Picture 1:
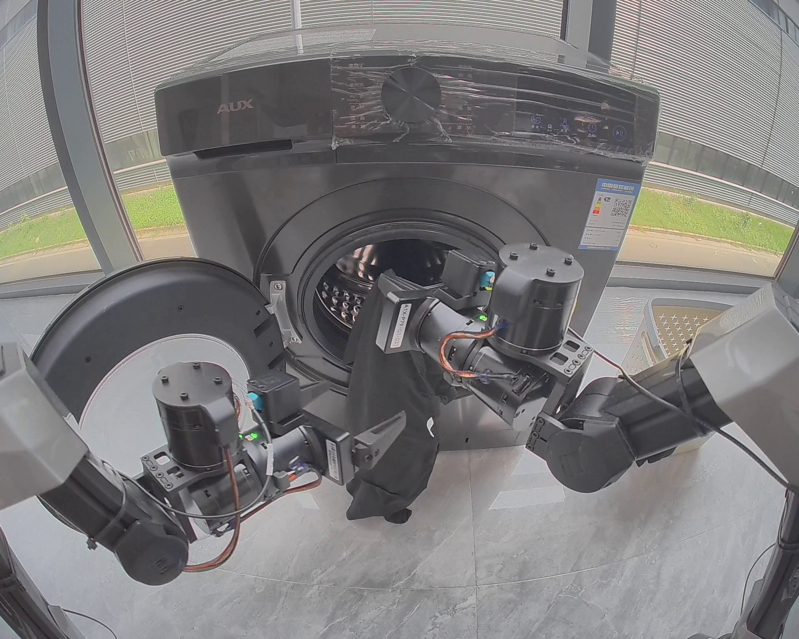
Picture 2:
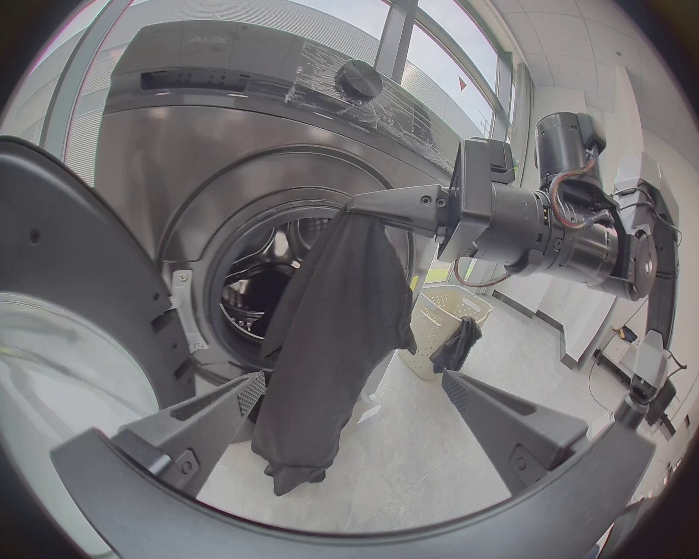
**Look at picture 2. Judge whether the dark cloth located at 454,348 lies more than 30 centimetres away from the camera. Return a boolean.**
True

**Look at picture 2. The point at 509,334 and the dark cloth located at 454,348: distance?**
136.0 centimetres.

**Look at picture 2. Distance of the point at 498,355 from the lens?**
104.7 centimetres.

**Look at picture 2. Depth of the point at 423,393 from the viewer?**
71.2 centimetres.

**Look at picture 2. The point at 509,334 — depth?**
134.7 centimetres.

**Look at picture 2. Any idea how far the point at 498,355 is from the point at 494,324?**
55.8 centimetres.

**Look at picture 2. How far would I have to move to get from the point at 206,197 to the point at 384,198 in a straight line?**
18.8 centimetres.

